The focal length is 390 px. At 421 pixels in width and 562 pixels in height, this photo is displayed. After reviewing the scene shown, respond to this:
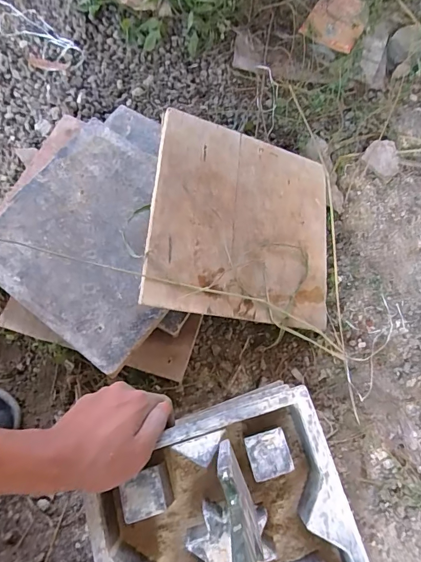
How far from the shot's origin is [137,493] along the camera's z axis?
1.197 ft

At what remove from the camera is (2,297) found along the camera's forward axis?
0.536 meters

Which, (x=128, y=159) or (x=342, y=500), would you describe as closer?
(x=342, y=500)

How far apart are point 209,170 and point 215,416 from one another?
0.936 ft

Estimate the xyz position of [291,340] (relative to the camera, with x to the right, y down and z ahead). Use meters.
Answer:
(0.110, 0.080, 0.532)

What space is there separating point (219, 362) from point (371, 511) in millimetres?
249

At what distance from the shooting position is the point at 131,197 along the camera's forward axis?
1.669ft

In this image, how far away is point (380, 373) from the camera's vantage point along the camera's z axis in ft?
1.687

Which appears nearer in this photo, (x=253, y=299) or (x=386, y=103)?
(x=253, y=299)

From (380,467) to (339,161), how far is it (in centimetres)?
42.3

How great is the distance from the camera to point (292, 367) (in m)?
0.524

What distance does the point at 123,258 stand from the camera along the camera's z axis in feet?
1.591

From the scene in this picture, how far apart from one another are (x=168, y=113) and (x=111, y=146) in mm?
106

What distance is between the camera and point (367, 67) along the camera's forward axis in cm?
60.5

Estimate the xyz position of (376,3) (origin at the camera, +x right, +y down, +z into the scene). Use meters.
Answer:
(0.257, -0.431, 0.586)

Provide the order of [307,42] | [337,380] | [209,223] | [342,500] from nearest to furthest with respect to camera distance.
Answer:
[342,500] < [209,223] < [337,380] < [307,42]

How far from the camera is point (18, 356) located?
0.537m

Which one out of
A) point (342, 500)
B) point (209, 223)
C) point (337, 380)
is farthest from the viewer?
point (337, 380)

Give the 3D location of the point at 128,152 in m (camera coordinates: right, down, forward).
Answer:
(-0.110, -0.173, 0.525)

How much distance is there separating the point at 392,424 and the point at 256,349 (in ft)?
0.630

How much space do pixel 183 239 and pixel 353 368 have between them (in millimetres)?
281

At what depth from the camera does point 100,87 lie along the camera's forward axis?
0.613 meters

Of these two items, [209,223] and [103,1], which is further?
[103,1]
